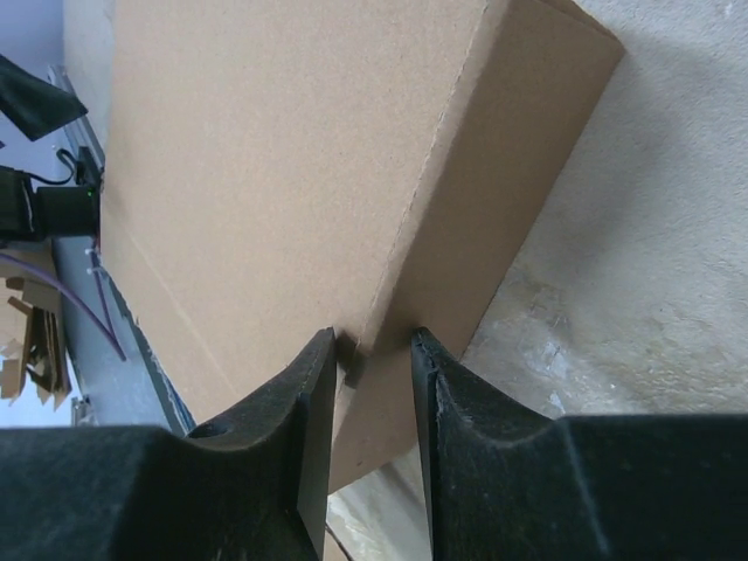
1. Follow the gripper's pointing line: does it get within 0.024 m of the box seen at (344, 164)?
no
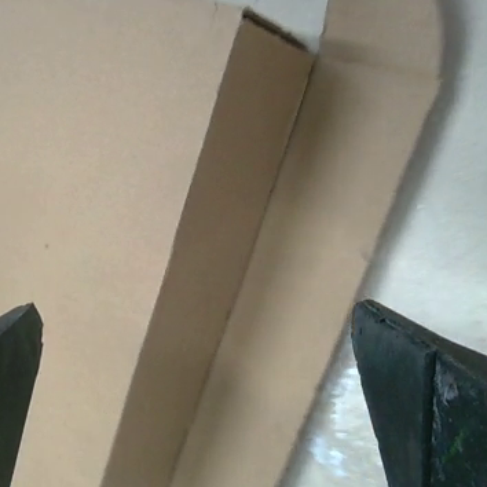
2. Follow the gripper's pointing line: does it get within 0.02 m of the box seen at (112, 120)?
no
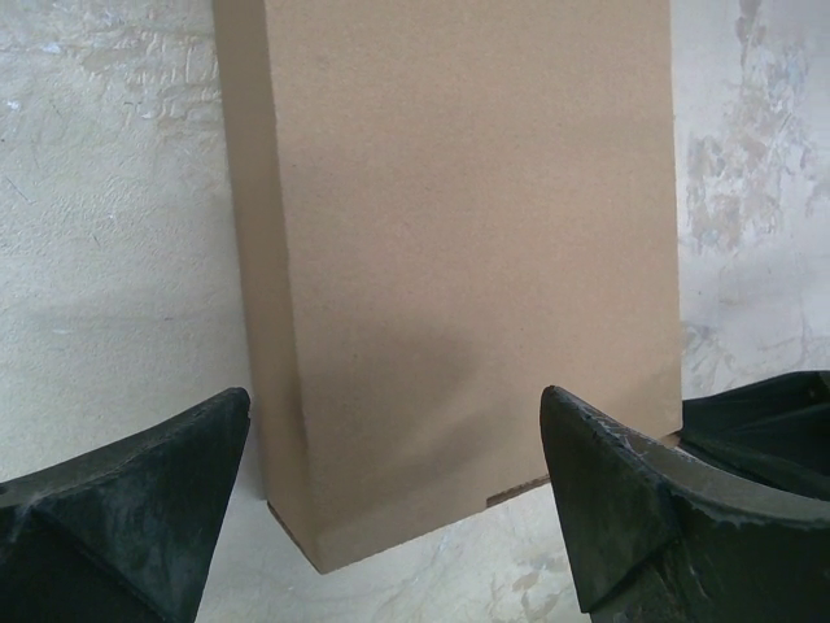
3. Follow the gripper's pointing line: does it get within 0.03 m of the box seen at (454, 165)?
no
